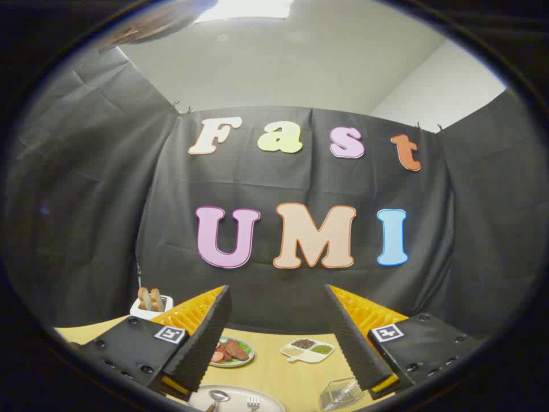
The point at x=317, y=306 has a depth from the camera of 68.5 cm.
The z-distance from the camera to the point at x=401, y=102 is 154.4 cm.
The distance between the lens and the point at x=273, y=102 is 234.9 cm.
